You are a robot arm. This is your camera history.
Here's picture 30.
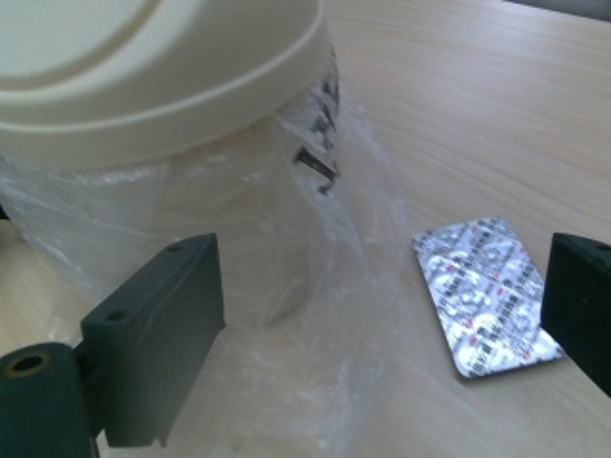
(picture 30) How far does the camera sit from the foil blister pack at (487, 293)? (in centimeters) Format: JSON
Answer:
{"result_cm": 20.2}
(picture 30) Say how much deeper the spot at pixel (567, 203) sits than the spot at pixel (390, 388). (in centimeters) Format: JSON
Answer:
{"result_cm": 4.5}
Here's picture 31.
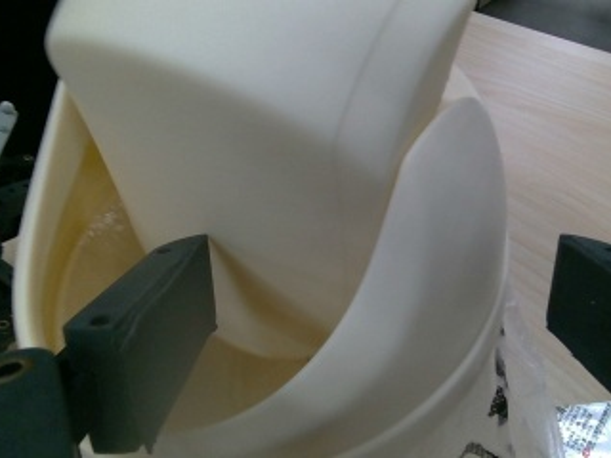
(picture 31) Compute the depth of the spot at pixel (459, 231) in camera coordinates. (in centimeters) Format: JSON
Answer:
{"result_cm": 7.2}
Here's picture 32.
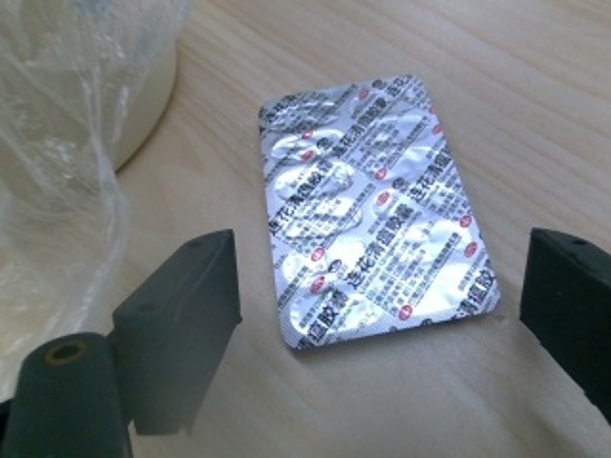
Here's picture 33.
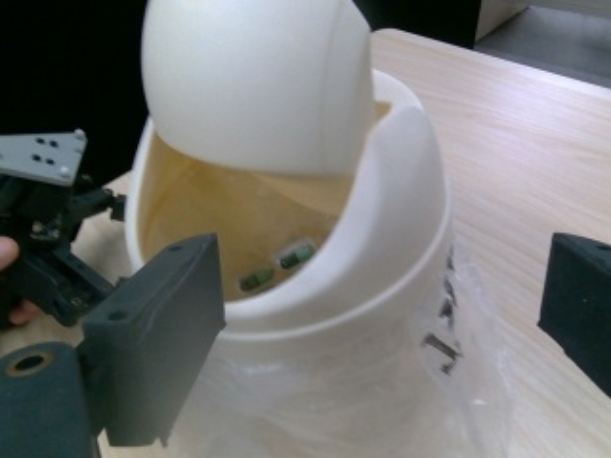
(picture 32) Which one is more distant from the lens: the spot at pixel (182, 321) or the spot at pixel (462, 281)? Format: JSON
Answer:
{"result": "spot at pixel (462, 281)"}
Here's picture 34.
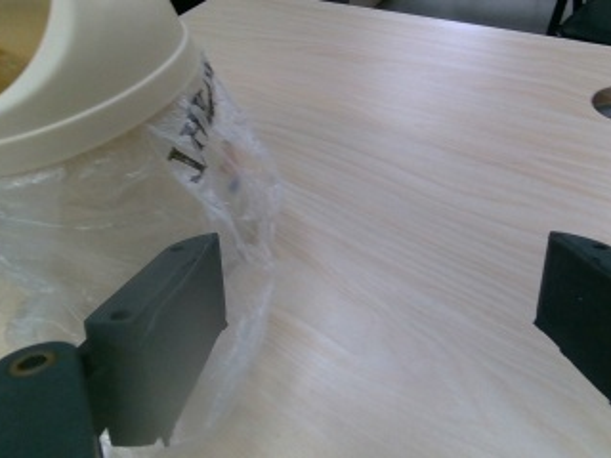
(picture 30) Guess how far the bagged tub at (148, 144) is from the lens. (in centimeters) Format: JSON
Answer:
{"result_cm": 12.7}
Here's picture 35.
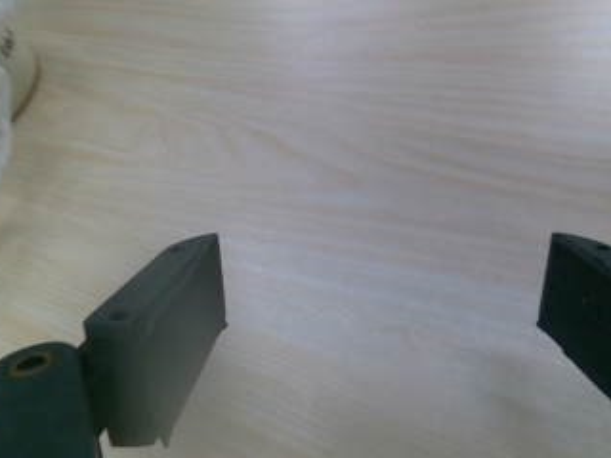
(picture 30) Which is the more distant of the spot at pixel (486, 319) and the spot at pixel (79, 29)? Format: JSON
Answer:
{"result": "spot at pixel (486, 319)"}
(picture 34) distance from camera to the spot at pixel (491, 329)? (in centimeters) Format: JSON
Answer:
{"result_cm": 21.6}
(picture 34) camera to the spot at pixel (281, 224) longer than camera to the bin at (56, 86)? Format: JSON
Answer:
{"result": true}
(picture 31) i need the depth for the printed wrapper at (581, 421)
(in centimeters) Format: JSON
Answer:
{"result_cm": 17.9}
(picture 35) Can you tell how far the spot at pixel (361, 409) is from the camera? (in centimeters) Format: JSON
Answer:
{"result_cm": 13.7}
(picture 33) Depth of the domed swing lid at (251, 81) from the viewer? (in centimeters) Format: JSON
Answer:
{"result_cm": 11.7}
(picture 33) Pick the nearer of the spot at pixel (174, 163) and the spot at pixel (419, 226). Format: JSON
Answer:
{"result": "spot at pixel (419, 226)"}
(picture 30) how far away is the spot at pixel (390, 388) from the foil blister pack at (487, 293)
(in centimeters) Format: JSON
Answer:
{"result_cm": 6.8}
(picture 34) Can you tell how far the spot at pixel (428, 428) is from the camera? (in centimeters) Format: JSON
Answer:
{"result_cm": 19.3}
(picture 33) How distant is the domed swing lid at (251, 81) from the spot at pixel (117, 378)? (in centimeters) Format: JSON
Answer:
{"result_cm": 8.2}
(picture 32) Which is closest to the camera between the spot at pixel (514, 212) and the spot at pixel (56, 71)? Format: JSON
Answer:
{"result": "spot at pixel (56, 71)"}
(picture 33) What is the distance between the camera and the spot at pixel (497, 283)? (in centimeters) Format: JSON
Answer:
{"result_cm": 27.5}
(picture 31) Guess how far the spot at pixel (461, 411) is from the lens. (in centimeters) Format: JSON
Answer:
{"result_cm": 9.7}
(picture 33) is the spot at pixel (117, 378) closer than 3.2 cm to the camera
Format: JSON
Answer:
{"result": false}
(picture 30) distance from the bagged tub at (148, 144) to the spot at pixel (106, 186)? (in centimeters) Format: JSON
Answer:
{"result_cm": 2.2}
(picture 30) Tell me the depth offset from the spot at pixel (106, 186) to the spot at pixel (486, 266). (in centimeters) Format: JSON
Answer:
{"result_cm": 7.5}
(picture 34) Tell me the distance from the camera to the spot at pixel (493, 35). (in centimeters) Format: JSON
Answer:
{"result_cm": 40.8}
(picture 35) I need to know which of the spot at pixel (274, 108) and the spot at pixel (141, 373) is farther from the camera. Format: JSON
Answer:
{"result": "spot at pixel (274, 108)"}
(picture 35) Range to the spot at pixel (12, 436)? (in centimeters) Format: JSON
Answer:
{"result_cm": 5.2}
